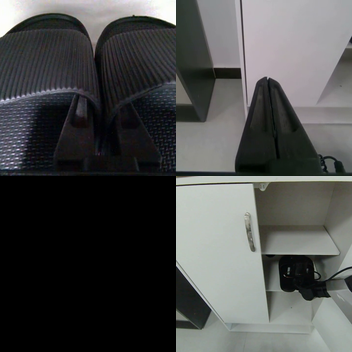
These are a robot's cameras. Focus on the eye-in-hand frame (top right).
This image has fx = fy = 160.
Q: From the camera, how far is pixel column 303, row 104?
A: About 476 mm.
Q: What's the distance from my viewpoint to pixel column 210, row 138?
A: About 519 mm.
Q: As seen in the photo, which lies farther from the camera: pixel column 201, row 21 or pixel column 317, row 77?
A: Pixel column 201, row 21.
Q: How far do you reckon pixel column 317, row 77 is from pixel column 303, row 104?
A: About 113 mm.
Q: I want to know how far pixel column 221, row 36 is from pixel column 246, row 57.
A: About 264 mm.
